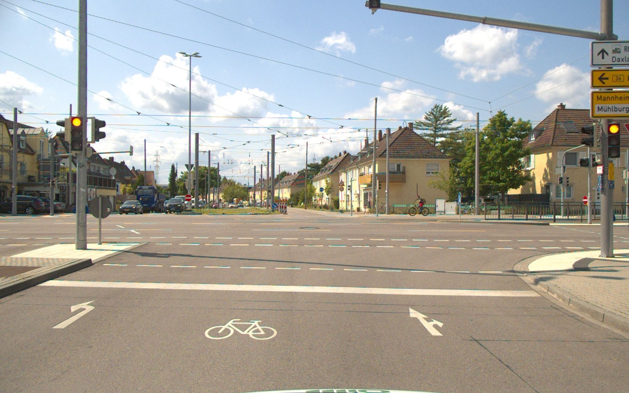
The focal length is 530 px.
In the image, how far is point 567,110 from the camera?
13.3 meters

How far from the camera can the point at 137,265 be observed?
1084 cm

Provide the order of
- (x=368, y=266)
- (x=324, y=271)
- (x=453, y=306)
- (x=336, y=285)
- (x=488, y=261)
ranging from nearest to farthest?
(x=453, y=306)
(x=336, y=285)
(x=324, y=271)
(x=368, y=266)
(x=488, y=261)

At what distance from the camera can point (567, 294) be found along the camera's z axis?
8.18 meters

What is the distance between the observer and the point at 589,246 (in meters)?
15.7

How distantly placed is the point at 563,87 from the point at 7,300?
12591mm

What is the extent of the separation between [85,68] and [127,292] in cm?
748

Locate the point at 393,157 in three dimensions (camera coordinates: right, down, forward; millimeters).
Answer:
(8788, -4034, 63057)

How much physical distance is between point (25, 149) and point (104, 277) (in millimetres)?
58611

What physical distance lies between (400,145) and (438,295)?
57.3m

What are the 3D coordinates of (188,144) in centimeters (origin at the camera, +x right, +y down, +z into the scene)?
(-1212, -427, 4894)

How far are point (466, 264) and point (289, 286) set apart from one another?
5052 millimetres

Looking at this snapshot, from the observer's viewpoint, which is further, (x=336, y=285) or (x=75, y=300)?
(x=336, y=285)

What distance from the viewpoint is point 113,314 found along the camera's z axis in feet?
21.5

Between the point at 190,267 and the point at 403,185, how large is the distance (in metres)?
54.3

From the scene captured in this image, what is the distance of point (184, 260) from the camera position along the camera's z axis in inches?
464

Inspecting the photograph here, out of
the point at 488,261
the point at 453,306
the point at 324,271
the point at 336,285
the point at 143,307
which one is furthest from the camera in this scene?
the point at 488,261

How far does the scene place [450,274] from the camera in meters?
10.5

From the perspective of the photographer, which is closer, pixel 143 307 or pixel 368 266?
pixel 143 307

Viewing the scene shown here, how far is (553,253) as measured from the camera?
13.9 metres

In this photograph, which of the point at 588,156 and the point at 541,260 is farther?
the point at 588,156

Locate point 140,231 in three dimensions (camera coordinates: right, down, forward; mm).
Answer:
(-6604, 1328, 19507)

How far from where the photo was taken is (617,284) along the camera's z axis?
883cm
